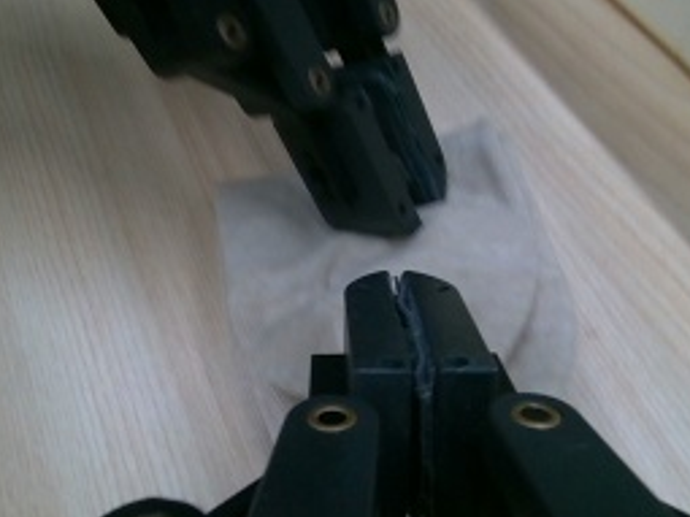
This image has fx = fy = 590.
Please tell me the depth of the spot at pixel x=209, y=296 as seen from the camera. Around 163 mm.
Distance, the spot at pixel x=409, y=31 to the spot at pixel x=209, y=296? Around 119 mm.
Distance, the spot at pixel x=658, y=239 to the spot at pixel x=401, y=377? Around 130 mm.
